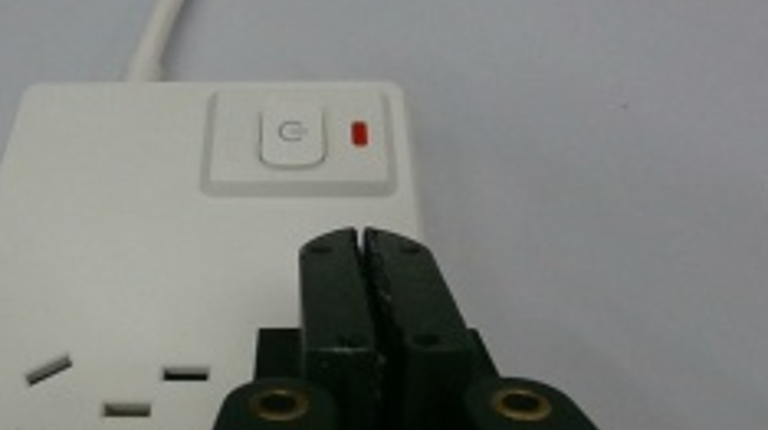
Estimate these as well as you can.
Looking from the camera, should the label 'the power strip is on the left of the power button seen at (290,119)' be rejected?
no
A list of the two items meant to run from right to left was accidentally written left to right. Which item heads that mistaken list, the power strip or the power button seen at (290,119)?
the power strip
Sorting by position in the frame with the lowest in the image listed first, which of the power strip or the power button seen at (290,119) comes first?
the power strip
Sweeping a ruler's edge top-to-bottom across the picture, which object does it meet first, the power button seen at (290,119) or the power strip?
the power button
